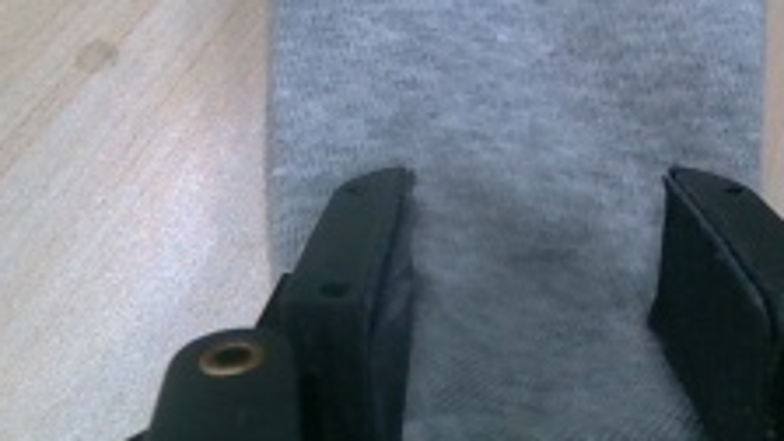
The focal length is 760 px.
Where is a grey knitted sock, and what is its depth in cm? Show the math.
Location: (519, 33)
Opposite edges: (271, 117), (757, 117)
Span in pixels = 757 - 271 = 486 px
Real span ~ 6.3 cm
Depth = focal length * real span / span in pixels = 760 * 6.3 / 486 = 9.9 cm
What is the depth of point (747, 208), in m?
0.086
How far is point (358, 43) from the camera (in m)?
0.099
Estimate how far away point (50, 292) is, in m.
0.103
